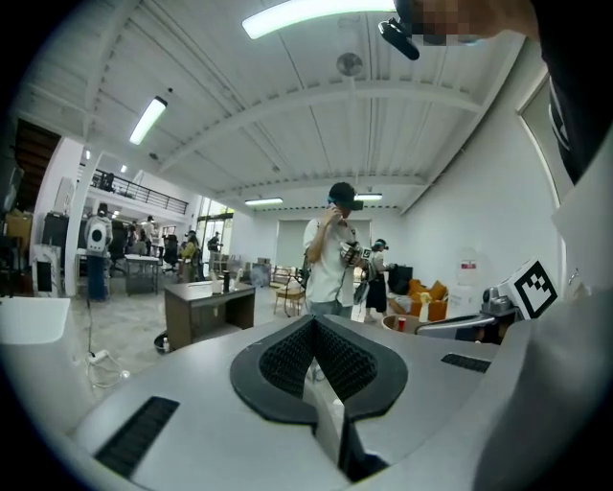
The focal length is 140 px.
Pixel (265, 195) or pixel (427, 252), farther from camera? pixel (265, 195)
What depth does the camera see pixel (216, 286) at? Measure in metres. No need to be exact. ~1.0m
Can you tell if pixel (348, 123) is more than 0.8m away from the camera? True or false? true
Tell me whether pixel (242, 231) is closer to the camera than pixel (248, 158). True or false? false
